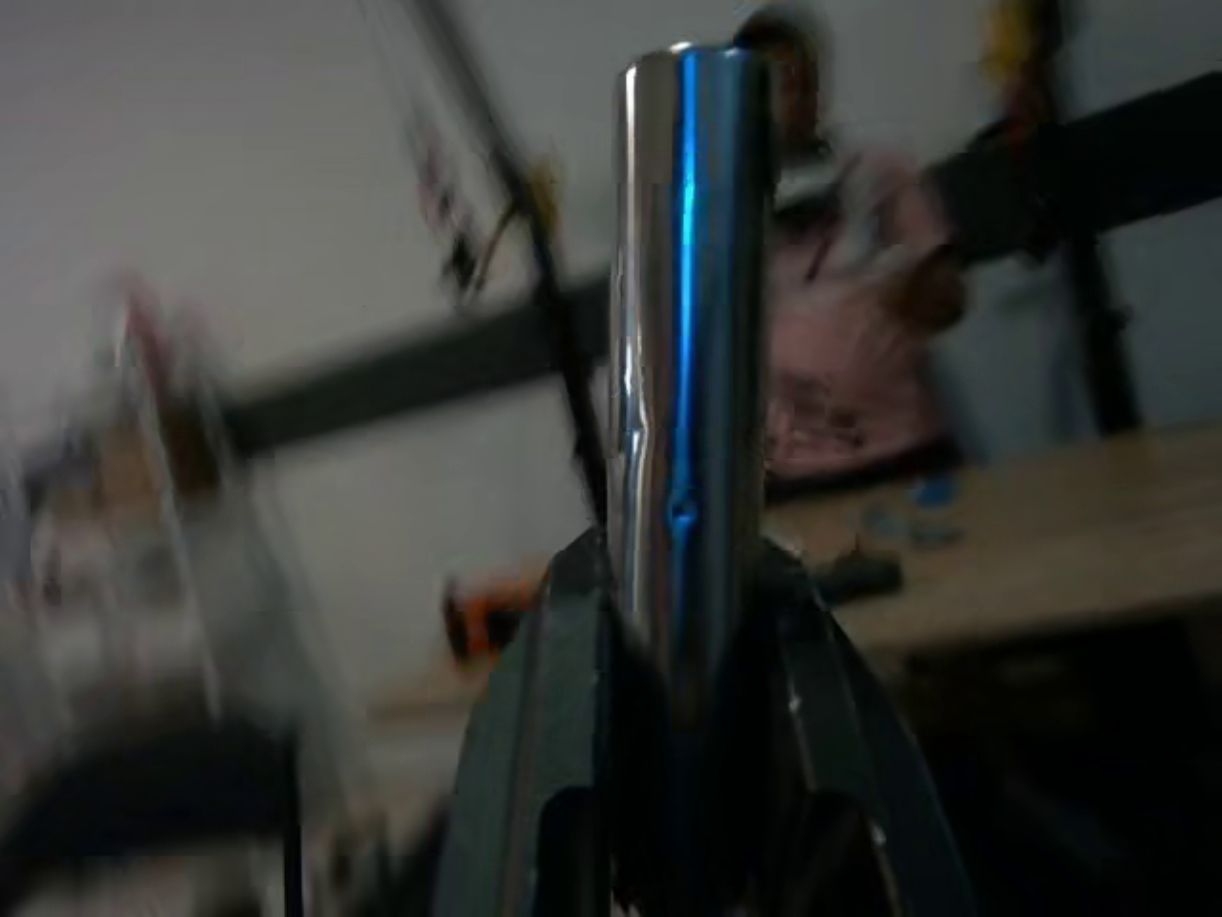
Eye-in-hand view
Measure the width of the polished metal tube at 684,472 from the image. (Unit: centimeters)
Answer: 1.6 cm
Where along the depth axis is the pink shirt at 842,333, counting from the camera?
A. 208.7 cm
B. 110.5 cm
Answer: B. 110.5 cm
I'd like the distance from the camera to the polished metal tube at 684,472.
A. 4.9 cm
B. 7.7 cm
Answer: B. 7.7 cm
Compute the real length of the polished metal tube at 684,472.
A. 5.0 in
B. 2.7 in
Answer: B. 2.7 in
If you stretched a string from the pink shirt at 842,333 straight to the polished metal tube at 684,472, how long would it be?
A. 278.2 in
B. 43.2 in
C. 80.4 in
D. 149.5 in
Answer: B. 43.2 in
